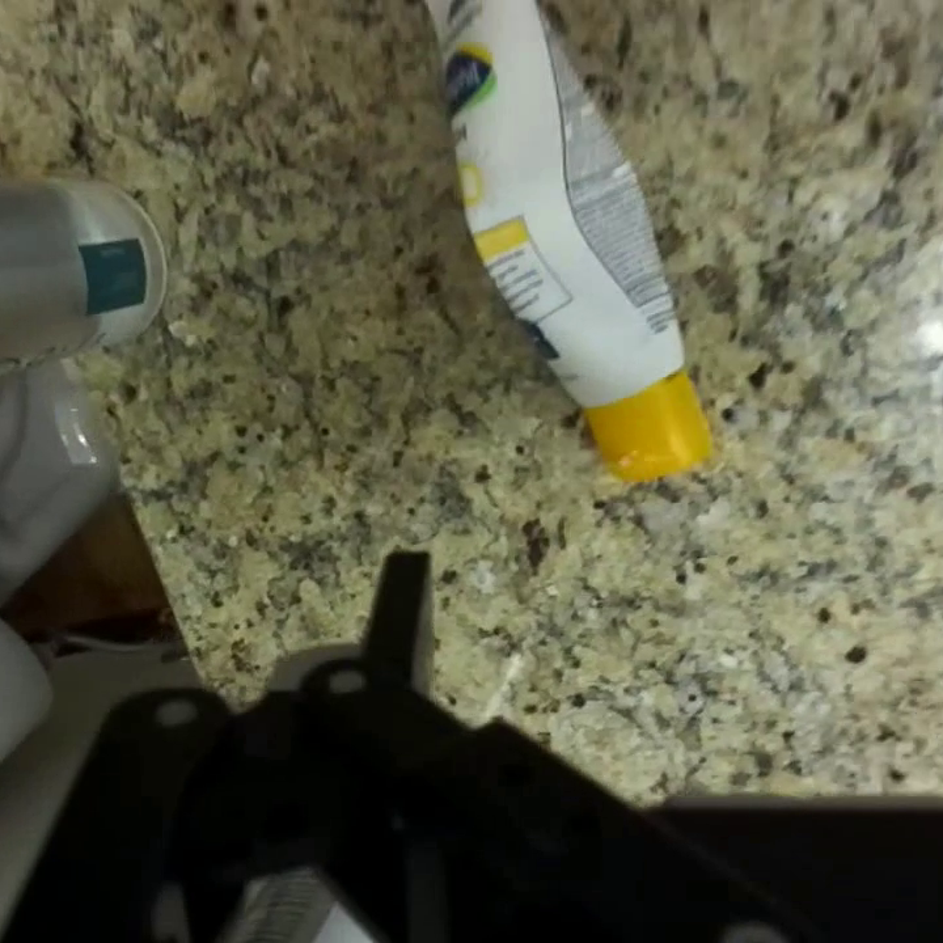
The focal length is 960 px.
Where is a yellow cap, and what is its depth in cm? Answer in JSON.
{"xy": [650, 427], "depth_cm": 27.9}
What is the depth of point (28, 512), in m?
1.07
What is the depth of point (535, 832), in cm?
8.4
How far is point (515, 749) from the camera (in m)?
0.10
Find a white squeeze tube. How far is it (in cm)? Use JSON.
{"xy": [550, 191], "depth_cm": 26.7}
